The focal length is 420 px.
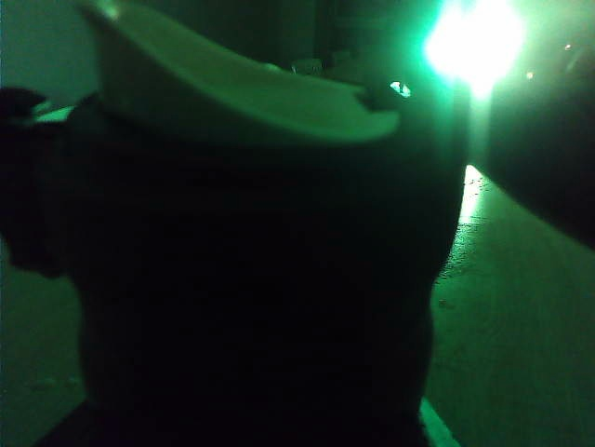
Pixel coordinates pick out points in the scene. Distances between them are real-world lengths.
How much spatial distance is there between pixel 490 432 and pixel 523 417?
3.0 cm

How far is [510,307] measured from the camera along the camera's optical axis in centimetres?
39.4

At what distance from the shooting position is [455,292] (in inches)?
16.20

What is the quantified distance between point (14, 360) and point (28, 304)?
0.073 metres

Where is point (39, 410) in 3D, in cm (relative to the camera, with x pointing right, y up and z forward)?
(-16.4, -11.7, 26.4)

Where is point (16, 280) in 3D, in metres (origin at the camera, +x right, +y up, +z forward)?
(-0.265, -0.054, 0.392)

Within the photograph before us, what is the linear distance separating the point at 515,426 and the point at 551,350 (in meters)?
0.099

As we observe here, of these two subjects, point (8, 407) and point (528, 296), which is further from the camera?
point (528, 296)

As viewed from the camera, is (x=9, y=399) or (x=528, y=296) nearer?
(x=9, y=399)

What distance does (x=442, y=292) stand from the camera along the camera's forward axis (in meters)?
0.410

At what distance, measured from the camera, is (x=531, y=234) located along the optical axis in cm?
54.9

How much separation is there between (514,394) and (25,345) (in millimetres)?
355

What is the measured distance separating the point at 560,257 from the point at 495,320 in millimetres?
181

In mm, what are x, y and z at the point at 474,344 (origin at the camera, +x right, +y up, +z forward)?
(139, -98, 343)

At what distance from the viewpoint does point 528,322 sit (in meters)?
0.373

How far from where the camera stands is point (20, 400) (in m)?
0.269

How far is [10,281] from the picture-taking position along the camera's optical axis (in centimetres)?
39.0

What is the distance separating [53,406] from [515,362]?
32.5cm

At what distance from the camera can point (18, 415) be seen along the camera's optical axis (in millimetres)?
259

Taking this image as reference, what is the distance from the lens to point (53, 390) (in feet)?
0.917
